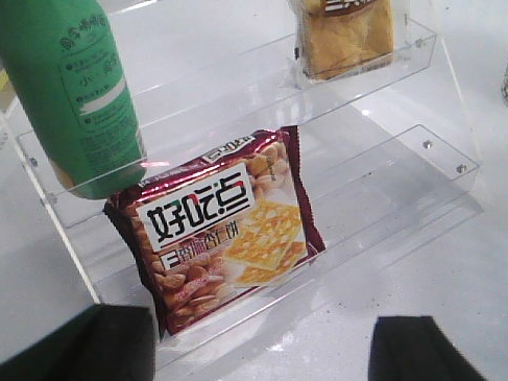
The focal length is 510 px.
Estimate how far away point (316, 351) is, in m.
0.393
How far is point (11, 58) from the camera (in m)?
0.288
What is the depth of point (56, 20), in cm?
27.8
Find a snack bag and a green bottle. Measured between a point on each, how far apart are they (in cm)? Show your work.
Snack bag: pixel (212, 229), depth ≈ 35.8 cm
Green bottle: pixel (54, 44), depth ≈ 28.2 cm
Gap across the image ≈ 12.7 cm
Depth gap = 35.8 - 28.2 = 7.6 cm
Distance = √(gap across the image² + depth gap²) = √(12.7² + 7.6²) = 14.8 cm
